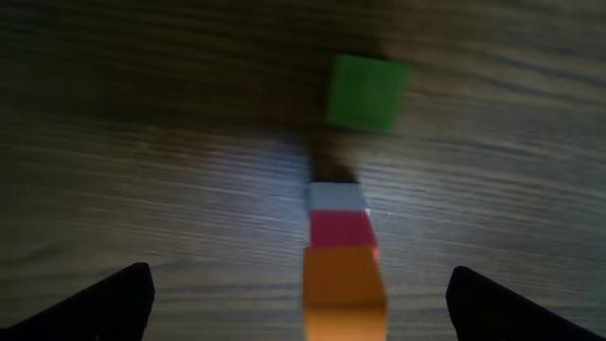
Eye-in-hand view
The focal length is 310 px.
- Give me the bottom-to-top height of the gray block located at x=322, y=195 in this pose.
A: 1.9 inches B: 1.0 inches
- B
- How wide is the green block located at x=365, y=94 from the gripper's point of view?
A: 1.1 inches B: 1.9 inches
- A
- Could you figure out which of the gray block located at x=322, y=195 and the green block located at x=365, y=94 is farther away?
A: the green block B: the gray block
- B
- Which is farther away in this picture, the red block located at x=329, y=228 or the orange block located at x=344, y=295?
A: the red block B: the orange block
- A
